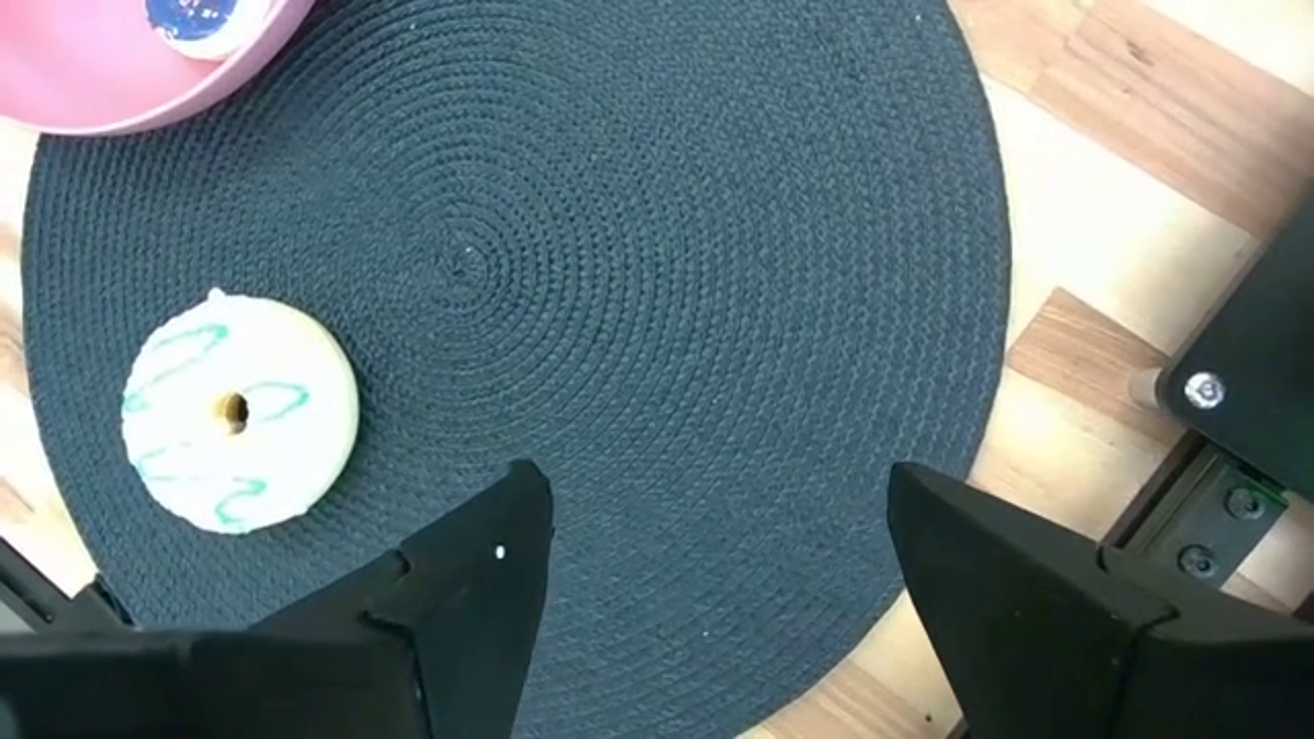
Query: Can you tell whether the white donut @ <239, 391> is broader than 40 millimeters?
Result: yes
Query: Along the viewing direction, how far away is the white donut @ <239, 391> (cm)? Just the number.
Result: 23
